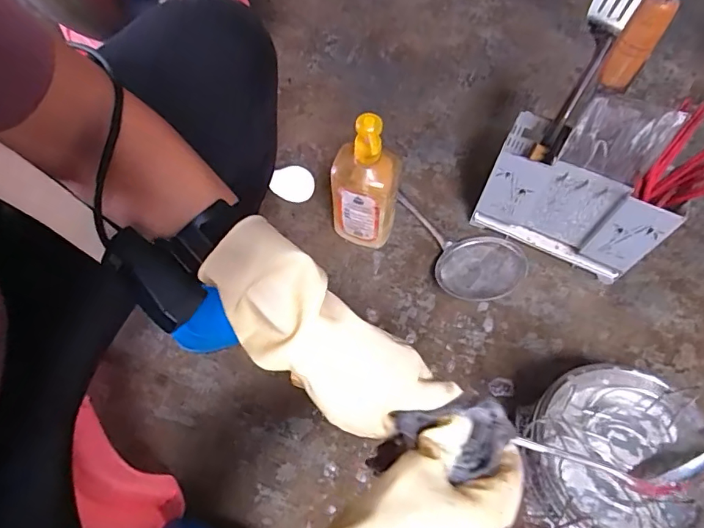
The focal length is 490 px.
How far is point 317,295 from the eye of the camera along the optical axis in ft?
1.090

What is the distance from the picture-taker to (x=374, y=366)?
1.135 feet

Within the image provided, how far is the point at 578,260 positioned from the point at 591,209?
112 mm

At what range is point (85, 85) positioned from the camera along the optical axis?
0.297 metres

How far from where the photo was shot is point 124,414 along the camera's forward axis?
68.0cm

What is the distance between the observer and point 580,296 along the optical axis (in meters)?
0.763

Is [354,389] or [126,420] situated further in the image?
[126,420]

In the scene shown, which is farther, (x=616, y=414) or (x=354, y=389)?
(x=616, y=414)

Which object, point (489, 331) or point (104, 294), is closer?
point (104, 294)

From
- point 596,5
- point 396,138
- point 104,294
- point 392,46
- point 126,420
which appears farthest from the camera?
point 392,46

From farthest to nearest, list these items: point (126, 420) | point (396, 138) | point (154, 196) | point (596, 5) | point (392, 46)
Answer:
point (392, 46)
point (396, 138)
point (126, 420)
point (596, 5)
point (154, 196)

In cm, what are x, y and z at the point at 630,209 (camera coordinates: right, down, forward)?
(36.3, -7.1, 63.7)

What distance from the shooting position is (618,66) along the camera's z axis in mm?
503

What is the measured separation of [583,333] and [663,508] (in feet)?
0.803

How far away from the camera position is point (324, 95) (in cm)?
93.1

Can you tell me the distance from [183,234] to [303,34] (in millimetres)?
795

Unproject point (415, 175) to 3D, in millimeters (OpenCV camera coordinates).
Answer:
(111, -155, 856)

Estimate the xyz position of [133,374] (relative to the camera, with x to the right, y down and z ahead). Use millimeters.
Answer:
(-315, 160, 706)

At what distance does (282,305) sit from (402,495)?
142 millimetres

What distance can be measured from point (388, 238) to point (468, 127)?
0.977ft

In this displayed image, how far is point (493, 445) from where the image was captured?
1.119ft

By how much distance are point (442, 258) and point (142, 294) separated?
518 mm

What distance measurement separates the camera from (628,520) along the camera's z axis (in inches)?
22.20
